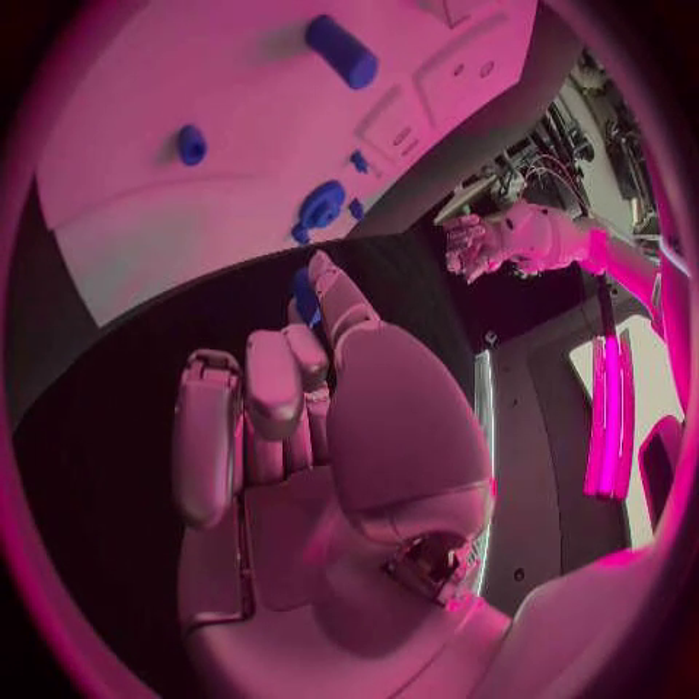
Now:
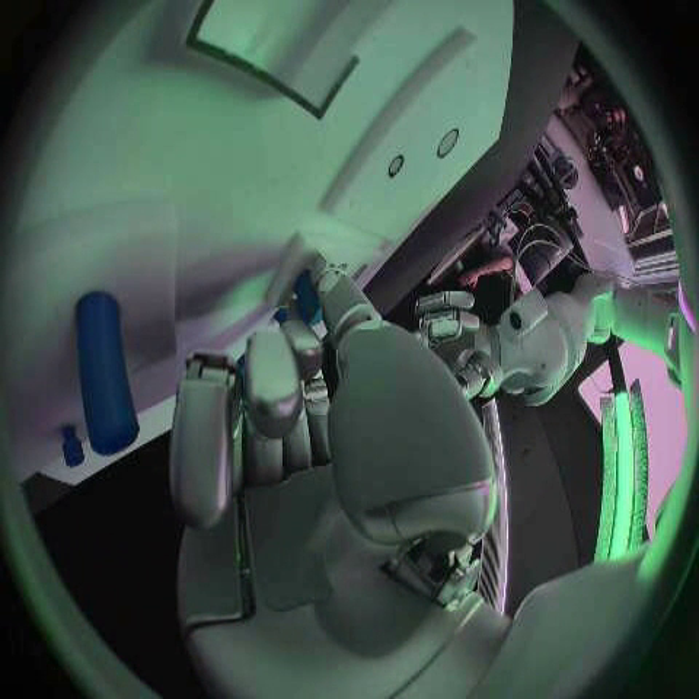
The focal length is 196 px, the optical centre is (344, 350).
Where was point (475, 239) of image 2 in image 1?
[485, 185]
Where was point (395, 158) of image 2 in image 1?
[457, 66]
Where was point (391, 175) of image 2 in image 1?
[451, 76]
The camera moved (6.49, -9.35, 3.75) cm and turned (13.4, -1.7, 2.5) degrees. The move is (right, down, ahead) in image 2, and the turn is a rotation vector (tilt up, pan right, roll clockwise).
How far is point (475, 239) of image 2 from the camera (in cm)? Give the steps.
In image 1: (485, 185)
Lens distortion: too large to triangulate
Depth ≈ 118.0 cm
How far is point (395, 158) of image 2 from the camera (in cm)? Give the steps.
In image 1: (457, 66)
Lens distortion: too large to triangulate
Depth ≈ 8.6 cm
